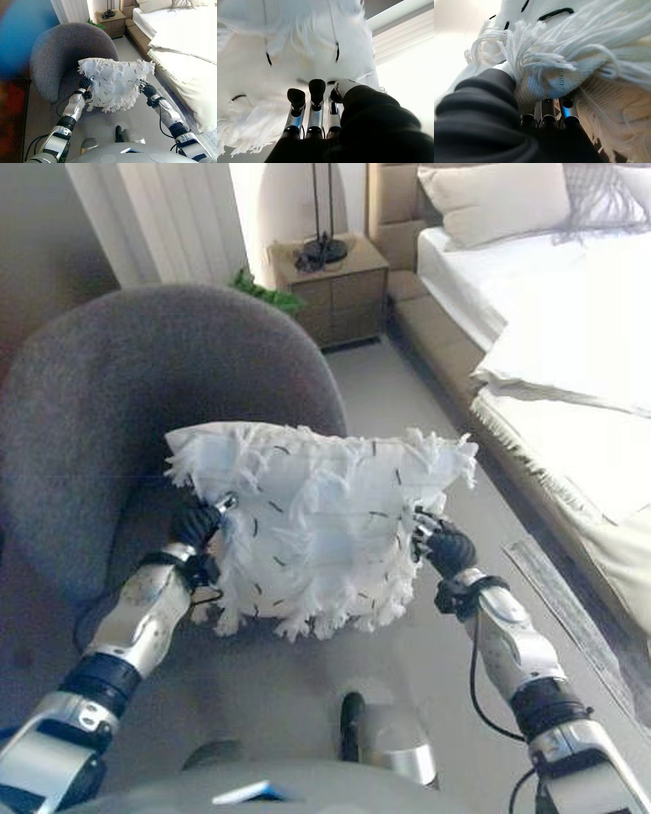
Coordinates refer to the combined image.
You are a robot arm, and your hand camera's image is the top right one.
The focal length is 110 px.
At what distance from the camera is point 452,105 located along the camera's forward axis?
0.140 ft
